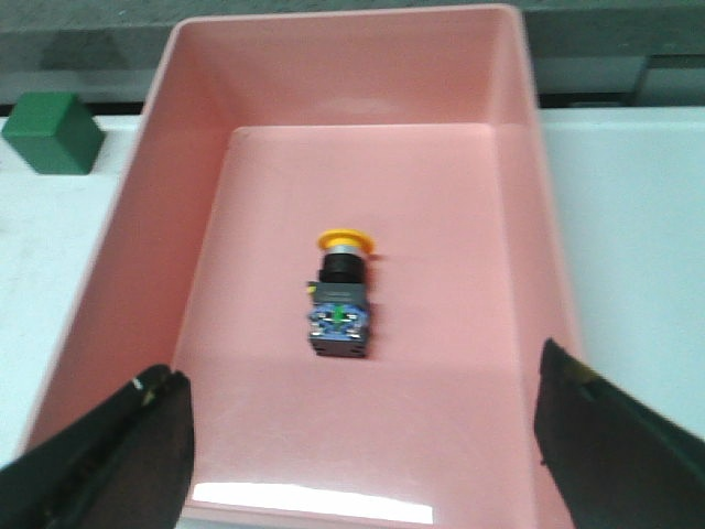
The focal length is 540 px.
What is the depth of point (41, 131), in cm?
42.2
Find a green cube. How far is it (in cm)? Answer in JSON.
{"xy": [50, 127], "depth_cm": 42.3}
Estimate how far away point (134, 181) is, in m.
0.32
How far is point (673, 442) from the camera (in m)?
0.08
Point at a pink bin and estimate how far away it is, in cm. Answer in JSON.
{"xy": [386, 123], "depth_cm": 44.8}
